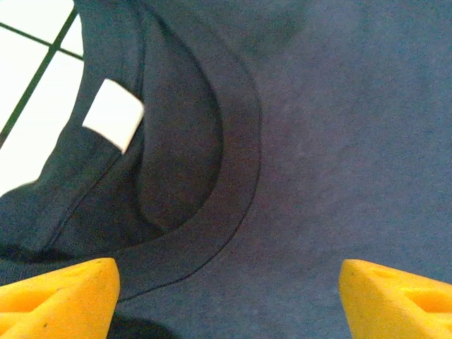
**Does reaching the white neck label at 113,123 mean moving the hand left or right?**
Left.

**After a 4 inches push forward along its pointing axis, is the end effector still shy of the white neck label at 113,123?**
No.

**To get the white neck label at 113,123 straight ahead of the gripper, up or down in its camera view?**
Up.

